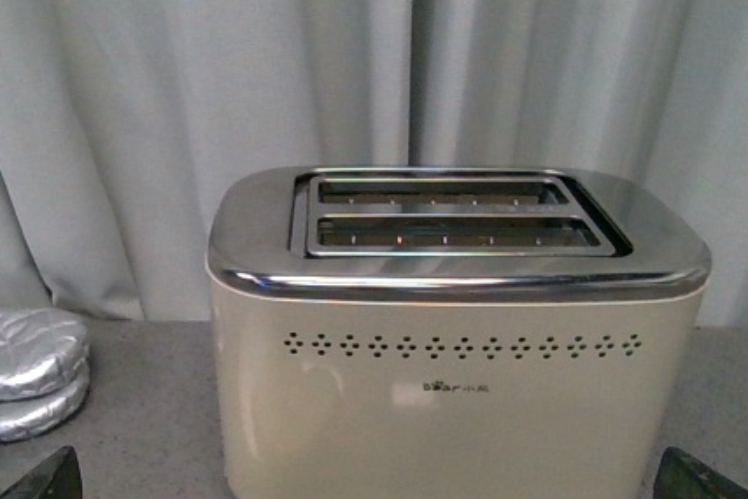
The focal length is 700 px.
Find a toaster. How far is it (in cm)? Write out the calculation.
Location: (449, 345)
Edges: (216, 352), (682, 352)
Span in pixels = 682 - 216 = 466 px
True span ~ 23.5 cm
Depth = focal length * true span / span in pixels = 700 * 23.5 / 466 = 35.3 cm
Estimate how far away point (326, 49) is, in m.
0.530
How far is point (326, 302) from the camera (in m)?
0.320
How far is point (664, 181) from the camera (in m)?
0.588
